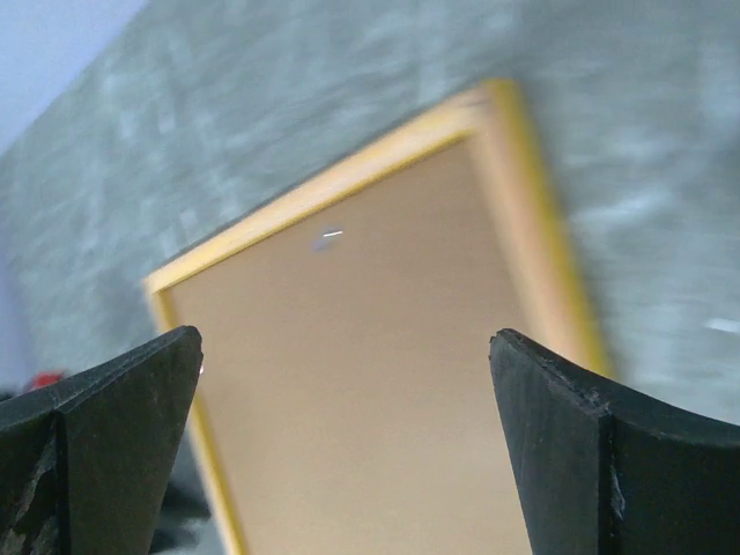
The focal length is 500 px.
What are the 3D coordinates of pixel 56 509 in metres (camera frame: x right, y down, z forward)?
(-0.051, 0.037, 0.080)

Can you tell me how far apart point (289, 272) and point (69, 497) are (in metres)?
0.249

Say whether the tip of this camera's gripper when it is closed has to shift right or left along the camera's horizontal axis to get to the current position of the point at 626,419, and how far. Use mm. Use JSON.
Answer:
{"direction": "right", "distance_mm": 47}

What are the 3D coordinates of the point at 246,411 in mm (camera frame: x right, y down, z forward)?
(-97, 105, 392)

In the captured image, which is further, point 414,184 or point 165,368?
point 414,184

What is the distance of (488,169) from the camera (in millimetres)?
223

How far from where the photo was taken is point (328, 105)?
282mm

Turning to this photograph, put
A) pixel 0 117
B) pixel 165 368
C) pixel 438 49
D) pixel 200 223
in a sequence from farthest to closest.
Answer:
pixel 0 117, pixel 200 223, pixel 438 49, pixel 165 368

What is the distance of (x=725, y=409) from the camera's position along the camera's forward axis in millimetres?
188

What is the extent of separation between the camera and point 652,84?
18.4 centimetres

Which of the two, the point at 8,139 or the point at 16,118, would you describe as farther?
the point at 8,139

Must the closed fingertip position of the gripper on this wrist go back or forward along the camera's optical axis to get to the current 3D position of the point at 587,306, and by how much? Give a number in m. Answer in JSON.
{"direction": "forward", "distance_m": 0.064}

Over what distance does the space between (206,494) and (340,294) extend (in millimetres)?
281

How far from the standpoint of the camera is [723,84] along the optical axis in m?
0.171

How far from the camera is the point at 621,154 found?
194mm

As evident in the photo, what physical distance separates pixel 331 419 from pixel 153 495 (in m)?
0.221

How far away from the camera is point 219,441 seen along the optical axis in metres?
0.427

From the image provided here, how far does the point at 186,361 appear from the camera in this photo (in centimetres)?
13.8

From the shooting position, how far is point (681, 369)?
0.195m

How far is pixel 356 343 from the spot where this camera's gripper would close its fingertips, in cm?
15.6

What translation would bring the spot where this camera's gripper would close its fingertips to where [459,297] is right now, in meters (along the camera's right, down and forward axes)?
(0.052, -0.008, 0.103)

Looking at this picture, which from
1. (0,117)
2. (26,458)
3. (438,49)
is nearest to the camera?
(26,458)

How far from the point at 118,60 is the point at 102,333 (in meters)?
0.289

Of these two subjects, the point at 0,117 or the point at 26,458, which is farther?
the point at 0,117

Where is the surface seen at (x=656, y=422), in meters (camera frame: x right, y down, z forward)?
(0.043, 0.022, 0.076)

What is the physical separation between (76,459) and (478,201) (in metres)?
0.193
